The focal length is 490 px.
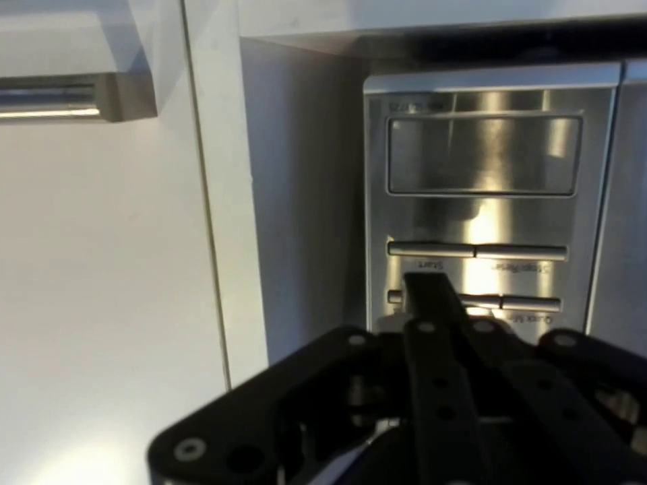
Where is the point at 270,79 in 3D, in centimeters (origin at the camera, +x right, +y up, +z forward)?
(-2.1, 6.4, 19.5)

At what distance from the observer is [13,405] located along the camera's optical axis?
25.4 cm

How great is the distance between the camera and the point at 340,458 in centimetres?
11.3

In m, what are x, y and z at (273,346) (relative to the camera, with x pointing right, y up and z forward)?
(-0.022, -0.046, 0.219)

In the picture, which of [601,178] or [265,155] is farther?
[265,155]

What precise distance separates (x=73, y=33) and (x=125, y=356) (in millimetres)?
138

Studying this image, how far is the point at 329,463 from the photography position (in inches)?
4.39

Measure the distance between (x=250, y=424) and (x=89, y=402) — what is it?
18.9 centimetres

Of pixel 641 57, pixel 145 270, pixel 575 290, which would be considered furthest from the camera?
pixel 145 270

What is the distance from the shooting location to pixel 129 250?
21.2cm

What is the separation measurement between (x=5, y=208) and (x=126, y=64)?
0.287 feet

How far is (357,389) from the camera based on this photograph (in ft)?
0.398

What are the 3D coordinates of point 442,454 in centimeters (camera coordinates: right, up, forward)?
(1.8, -3.2, 7.5)

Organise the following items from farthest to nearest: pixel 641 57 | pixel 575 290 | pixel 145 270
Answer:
pixel 145 270
pixel 575 290
pixel 641 57

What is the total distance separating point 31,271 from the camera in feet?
0.736

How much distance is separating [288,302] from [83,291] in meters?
0.092

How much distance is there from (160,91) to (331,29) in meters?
0.068

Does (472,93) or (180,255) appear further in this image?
(180,255)

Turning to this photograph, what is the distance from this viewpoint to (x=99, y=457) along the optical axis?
255 millimetres

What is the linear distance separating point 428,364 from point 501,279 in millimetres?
103

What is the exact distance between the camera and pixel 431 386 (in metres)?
0.094

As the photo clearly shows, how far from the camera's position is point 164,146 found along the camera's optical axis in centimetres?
19.3

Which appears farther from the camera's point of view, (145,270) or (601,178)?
(145,270)
